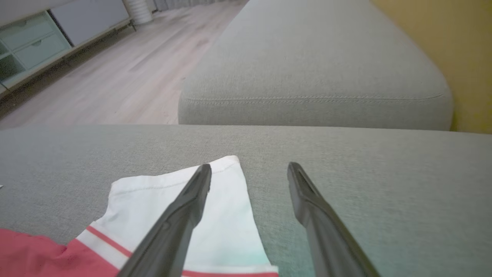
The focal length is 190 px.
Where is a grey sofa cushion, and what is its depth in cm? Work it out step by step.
Pixel: (311, 62)
Edge pixels: (201, 60), (434, 65)
Apparent size = sqrt((434 - 201)^2 + (65 - 60)^2) = 233 px
Physical size ≈ 49.5 cm
Distance from the camera = focal length * physical size / apparent size = 190 * 49.5 / 233 = 40.4 cm
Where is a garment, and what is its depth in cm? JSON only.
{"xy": [226, 251], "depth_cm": 13.7}
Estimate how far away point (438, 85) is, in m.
0.32
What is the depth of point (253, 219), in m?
0.15
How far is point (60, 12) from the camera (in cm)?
152.9
